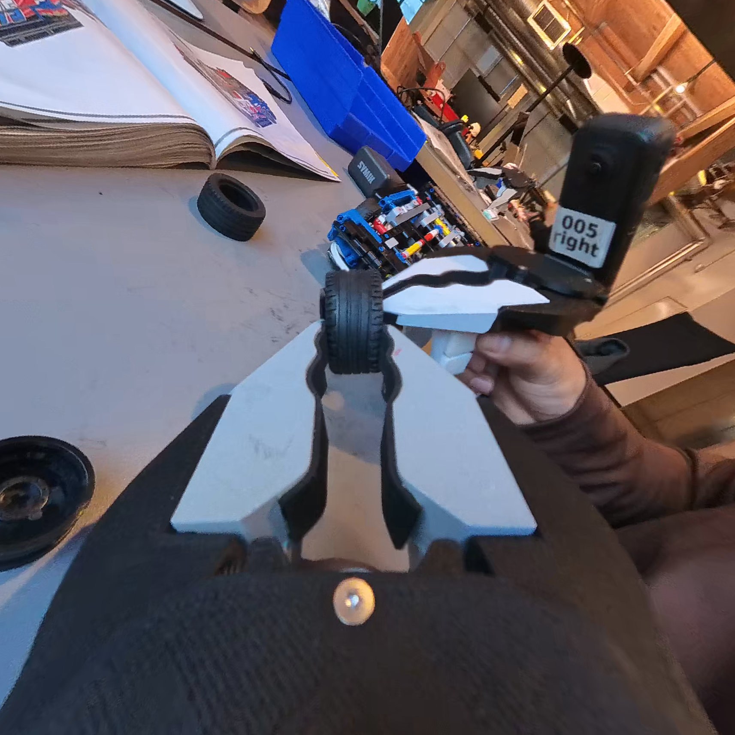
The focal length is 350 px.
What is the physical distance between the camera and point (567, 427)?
27.4cm

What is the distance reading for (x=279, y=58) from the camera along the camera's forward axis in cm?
63.6

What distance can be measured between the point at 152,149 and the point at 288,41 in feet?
1.986

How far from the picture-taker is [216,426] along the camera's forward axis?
0.275 feet

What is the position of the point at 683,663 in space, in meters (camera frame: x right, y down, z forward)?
(0.154, 0.144, 0.176)

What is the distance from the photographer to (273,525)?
2.63 inches

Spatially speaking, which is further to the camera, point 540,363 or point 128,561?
point 540,363

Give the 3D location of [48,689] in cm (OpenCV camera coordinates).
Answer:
(-4.1, 4.2, 4.4)

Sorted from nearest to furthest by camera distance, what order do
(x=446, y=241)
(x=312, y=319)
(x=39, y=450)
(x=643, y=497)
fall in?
(x=39, y=450)
(x=312, y=319)
(x=643, y=497)
(x=446, y=241)

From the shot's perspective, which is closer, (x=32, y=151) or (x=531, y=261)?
(x=32, y=151)

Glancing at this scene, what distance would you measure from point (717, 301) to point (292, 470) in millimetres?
6526

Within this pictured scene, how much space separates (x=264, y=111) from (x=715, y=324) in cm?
636.8

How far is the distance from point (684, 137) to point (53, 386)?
6.678 meters

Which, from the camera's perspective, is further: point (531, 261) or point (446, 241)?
point (446, 241)

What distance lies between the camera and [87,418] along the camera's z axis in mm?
125

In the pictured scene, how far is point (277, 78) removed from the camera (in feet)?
1.828

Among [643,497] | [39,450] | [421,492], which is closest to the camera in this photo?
[421,492]

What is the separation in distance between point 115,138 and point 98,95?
2.4 centimetres

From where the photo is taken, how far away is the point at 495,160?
4.349 meters

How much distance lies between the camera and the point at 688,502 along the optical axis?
30.8cm

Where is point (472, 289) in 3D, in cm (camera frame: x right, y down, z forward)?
(5.5, -4.1, 18.2)

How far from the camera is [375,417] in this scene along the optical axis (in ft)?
0.799

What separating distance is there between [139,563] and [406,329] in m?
0.182
